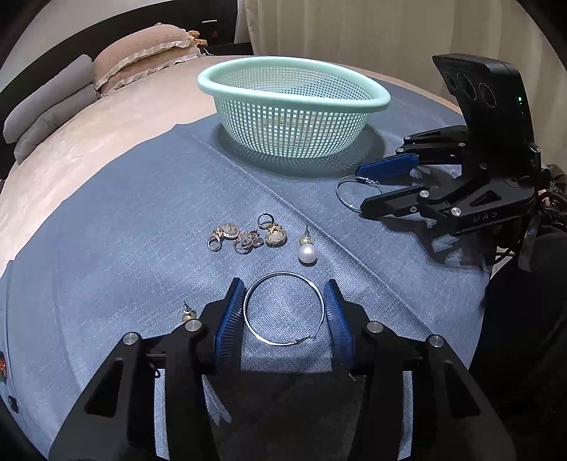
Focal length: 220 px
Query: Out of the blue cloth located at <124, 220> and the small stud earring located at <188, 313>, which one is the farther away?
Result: The blue cloth.
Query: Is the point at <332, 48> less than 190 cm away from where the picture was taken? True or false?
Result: True.
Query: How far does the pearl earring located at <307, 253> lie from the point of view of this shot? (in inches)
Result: 5.3 in.
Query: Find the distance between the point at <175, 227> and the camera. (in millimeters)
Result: 151 mm.
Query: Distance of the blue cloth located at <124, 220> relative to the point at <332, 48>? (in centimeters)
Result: 142.7 cm.
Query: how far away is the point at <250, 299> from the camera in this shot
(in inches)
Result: 4.8 in.
